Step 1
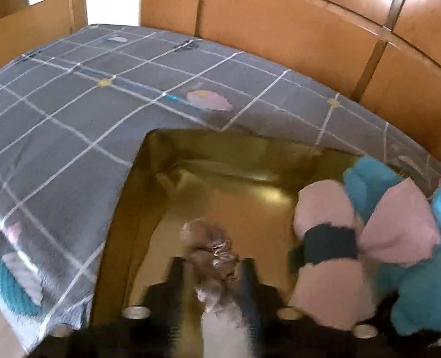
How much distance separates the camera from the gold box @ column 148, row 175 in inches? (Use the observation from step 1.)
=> 8.3
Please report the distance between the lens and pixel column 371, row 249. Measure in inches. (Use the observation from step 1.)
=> 6.2
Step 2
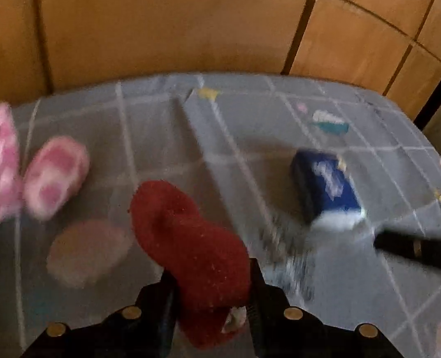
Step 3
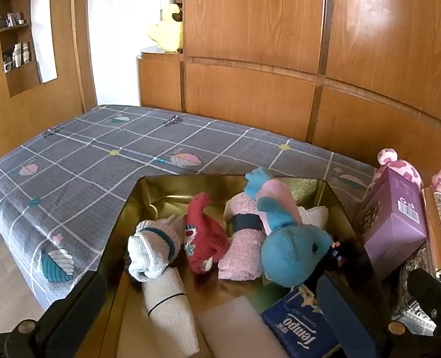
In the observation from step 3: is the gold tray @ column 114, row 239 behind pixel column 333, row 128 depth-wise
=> No.
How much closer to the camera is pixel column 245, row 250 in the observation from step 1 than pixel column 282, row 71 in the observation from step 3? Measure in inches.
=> 14.1
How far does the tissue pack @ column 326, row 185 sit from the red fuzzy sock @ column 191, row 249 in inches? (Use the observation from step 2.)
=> 5.9
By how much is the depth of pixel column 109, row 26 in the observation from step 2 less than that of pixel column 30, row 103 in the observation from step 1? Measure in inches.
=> 1.8
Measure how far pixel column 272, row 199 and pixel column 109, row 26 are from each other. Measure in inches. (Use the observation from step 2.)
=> 10.8
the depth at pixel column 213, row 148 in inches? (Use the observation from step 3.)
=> 21.1
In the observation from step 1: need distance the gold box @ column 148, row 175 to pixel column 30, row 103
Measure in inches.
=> 10.5
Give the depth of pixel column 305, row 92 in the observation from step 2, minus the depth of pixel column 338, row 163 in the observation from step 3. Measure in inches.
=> -5.1
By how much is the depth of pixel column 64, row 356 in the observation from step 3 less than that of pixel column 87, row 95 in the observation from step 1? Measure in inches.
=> 10.2
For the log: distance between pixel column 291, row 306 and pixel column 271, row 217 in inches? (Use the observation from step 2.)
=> 5.0
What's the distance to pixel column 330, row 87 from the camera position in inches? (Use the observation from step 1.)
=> 18.1
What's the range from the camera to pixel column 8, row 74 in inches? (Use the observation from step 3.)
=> 63.1
